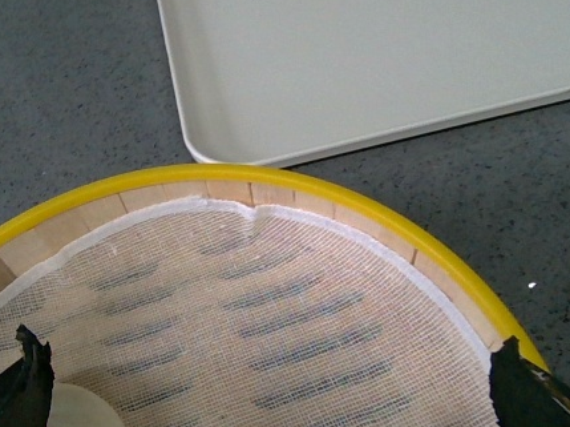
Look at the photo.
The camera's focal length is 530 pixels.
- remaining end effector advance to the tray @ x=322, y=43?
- Close to 29.2 centimetres.
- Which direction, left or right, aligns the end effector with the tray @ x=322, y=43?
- I'd say right.
